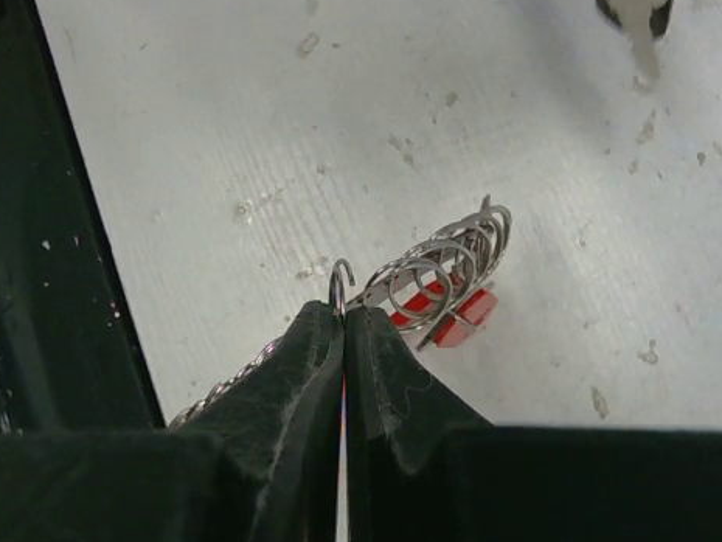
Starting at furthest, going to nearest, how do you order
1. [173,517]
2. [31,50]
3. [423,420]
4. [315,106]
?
[31,50], [315,106], [423,420], [173,517]

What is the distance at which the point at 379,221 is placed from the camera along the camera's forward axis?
10.15 inches

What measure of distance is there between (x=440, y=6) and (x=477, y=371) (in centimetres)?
14.1

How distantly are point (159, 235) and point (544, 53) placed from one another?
6.62 inches

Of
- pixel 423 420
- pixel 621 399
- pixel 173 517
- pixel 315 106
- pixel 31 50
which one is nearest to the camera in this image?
pixel 173 517

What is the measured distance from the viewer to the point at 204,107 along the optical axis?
277 mm

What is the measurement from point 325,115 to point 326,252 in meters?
0.055

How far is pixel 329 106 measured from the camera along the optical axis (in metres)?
0.266

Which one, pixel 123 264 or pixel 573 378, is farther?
pixel 123 264

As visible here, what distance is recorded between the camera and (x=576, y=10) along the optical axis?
0.248 metres

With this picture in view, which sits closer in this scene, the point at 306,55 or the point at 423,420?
the point at 423,420

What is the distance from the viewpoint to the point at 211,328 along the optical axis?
26.9cm

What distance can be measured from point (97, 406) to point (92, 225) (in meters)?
0.075

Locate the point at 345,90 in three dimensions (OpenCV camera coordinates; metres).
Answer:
(-0.006, -0.072, 0.264)

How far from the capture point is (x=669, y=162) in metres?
0.237

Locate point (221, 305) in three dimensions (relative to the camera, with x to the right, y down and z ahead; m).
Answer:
(-0.055, 0.013, 0.269)

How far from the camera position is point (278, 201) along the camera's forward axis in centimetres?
26.7

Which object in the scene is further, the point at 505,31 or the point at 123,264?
the point at 123,264

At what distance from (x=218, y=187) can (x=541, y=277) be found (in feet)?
0.431

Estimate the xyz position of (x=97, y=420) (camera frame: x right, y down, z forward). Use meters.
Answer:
(-0.107, 0.060, 0.276)

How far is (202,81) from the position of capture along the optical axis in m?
0.278

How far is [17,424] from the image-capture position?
0.281 meters

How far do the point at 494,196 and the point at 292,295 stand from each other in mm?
86
